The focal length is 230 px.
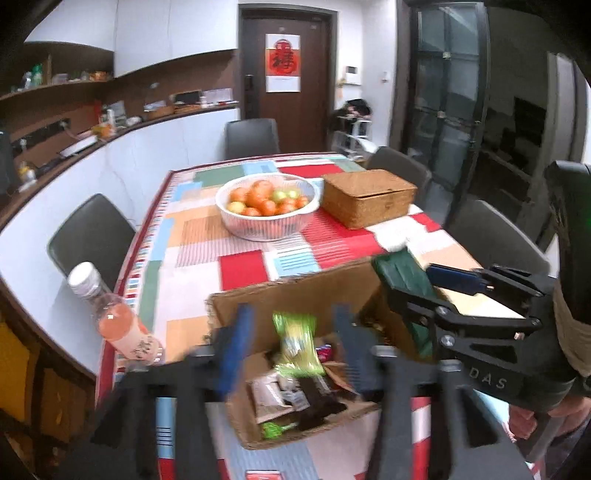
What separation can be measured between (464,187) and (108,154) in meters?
2.33

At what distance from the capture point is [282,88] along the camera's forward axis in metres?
1.86

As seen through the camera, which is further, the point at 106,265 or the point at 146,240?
the point at 106,265

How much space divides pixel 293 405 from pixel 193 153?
1.90 metres

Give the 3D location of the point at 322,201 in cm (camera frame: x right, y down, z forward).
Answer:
(8.3, -14.1, 62.6)

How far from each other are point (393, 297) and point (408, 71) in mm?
2071

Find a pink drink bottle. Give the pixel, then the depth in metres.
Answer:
(118, 321), 0.209 metres

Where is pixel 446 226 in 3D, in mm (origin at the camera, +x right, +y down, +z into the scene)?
(1157, -184, 1425)

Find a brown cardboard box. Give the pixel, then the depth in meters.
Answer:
[292, 295], 0.242 meters

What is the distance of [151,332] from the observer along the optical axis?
0.32 meters

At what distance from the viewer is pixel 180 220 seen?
600 mm

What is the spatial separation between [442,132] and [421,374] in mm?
1812

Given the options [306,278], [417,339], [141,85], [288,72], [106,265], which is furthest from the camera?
[288,72]

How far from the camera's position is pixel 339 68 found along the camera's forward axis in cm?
167.9

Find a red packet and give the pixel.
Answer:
[264,475]

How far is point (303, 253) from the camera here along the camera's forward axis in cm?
48.7

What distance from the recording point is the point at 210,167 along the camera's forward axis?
0.96 m

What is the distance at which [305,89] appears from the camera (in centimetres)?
192.5

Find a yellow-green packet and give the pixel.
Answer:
(297, 345)

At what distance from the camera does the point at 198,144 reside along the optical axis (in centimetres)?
159.1

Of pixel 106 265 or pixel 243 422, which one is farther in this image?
pixel 106 265
